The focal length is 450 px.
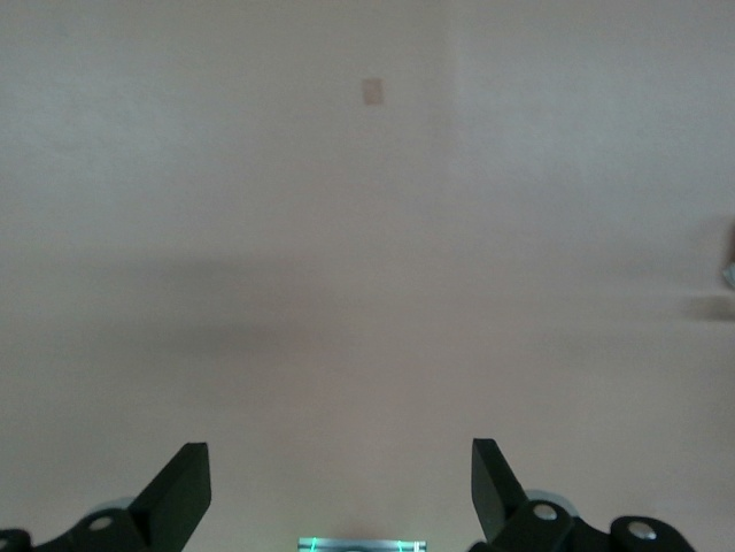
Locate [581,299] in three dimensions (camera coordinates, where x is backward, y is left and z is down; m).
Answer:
(-0.588, -0.279, 0.025)

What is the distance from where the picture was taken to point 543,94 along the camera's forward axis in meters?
0.54

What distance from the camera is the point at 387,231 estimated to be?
571mm

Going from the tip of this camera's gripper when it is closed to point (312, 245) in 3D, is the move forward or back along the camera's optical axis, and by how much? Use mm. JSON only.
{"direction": "forward", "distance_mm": 411}

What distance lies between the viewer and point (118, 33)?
524 millimetres

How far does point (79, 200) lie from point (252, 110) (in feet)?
0.82

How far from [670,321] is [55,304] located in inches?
32.56

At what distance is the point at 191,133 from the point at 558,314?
52.6 cm

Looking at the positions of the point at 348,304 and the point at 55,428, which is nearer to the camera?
the point at 348,304

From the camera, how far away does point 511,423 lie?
2.053ft

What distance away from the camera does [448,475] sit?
0.64 meters

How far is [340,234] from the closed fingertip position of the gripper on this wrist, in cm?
42.7

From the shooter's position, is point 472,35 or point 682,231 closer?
point 472,35

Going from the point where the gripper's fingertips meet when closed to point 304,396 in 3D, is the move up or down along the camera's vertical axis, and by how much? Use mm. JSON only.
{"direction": "down", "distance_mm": 98}

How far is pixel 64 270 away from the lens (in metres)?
0.58

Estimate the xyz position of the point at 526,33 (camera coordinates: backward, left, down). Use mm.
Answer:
(-521, -184, -291)

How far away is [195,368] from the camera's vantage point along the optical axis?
0.61 m

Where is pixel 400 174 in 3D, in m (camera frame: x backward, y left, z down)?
(-0.556, -0.036, -0.133)

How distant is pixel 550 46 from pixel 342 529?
2.337 feet

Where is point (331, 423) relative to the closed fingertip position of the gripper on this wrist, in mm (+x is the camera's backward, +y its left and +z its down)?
(-463, 46, 139)

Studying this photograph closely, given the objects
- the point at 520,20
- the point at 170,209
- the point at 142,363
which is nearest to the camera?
the point at 520,20

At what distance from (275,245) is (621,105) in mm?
463

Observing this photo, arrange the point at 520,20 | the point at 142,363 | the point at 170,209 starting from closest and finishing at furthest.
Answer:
the point at 520,20 < the point at 170,209 < the point at 142,363

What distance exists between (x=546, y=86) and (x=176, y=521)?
22.59 inches

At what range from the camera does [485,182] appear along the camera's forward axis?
558 mm

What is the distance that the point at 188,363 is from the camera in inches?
24.01
